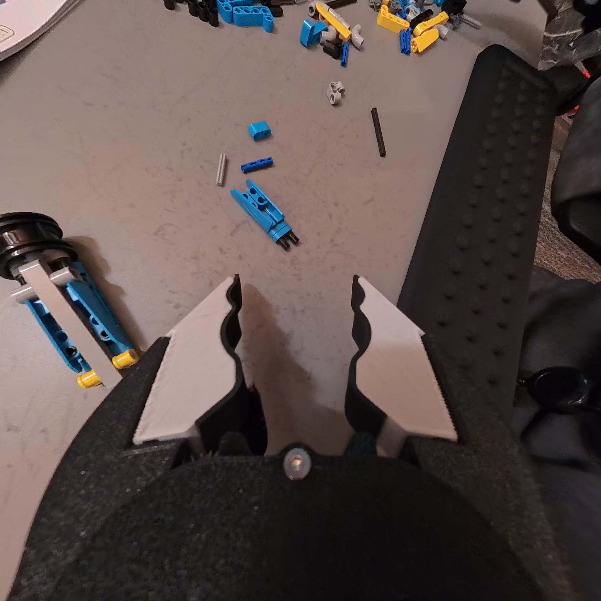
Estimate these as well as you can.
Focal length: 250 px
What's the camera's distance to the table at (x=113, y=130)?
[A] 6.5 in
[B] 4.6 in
A
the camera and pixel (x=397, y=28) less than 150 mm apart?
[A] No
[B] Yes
A
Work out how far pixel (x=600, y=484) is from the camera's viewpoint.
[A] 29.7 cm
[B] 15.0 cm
B
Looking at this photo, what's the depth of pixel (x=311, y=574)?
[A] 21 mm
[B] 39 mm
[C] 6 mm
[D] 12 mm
B
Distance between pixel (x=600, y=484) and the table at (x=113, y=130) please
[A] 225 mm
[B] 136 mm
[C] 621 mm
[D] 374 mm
D
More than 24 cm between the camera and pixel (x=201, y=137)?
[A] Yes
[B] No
B
